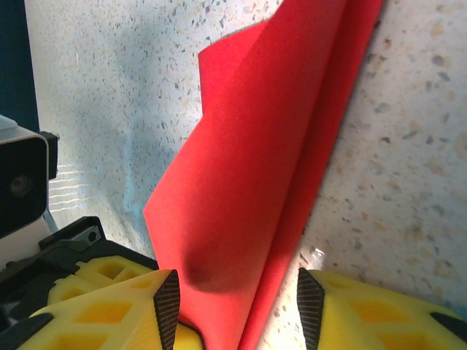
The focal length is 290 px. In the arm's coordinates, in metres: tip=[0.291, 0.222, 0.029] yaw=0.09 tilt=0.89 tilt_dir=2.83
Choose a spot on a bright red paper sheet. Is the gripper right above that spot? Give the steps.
Bright red paper sheet: pixel (228, 209)
Going straight down, the gripper lands at: (262, 273)
Gap right in the image: about -0.009 m
Gap up in the image: about 0.023 m
Image right, in the arm's axes = (cos(yaw), sin(yaw)) = (cos(0.09), sin(0.09)) = (0.996, 0.090)
Image up, in the arm's axes = (-sin(yaw), cos(yaw)) = (-0.090, 0.996)
Move = gap right * image right + gap up * image up = -0.009 * (0.996, 0.090) + 0.023 * (-0.090, 0.996) = (-0.011, 0.022) m
Target = tip + move = (0.291, 0.222) + (-0.011, 0.022) = (0.280, 0.244) m
Length of the move = sqrt((-0.011)^2 + 0.022^2) = 0.025 m
Lined up (within 0.02 m)? 0.025 >= 0.02, so no
